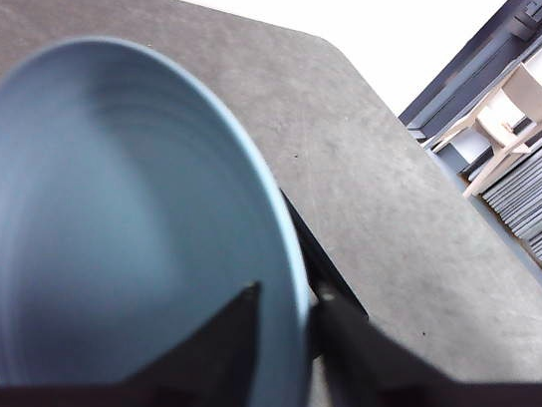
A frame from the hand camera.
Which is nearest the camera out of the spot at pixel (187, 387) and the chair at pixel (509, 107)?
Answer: spot at pixel (187, 387)
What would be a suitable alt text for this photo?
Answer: A robot gripper's view of a round blue dish close to the camera, tilted over a mottled table.
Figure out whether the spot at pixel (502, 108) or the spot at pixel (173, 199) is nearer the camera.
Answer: spot at pixel (173, 199)
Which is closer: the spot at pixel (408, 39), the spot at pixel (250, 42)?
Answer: spot at pixel (250, 42)
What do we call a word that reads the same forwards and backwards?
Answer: Such a word is called a palindrome.
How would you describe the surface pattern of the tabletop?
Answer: It has a mottled, concrete-like look with uneven patches of tone.
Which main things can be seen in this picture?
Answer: Blue dish, table, chair, dark gripper parts
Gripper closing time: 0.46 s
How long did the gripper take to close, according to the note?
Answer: 0.46 s
